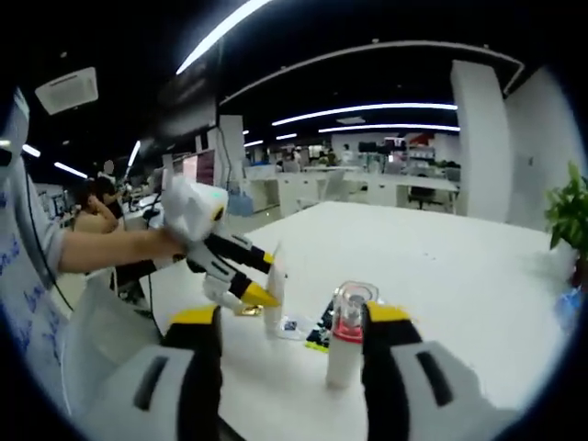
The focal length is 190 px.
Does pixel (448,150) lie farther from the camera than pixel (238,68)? Yep.
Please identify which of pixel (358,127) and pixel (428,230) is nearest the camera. Pixel (428,230).
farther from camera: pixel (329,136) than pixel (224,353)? Yep.
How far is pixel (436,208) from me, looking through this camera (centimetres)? 282 centimetres.
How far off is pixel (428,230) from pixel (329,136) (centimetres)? 502 centimetres.
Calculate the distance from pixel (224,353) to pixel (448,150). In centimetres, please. 558 centimetres.
